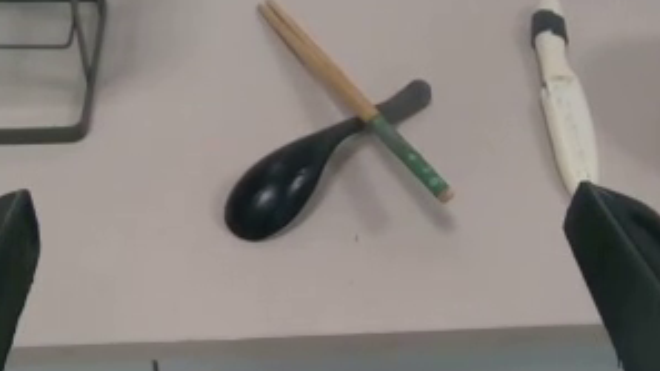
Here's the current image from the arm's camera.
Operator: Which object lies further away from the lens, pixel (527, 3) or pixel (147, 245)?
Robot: pixel (527, 3)
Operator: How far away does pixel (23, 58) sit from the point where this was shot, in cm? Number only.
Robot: 44.2
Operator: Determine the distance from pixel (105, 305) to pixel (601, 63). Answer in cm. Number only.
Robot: 36.4
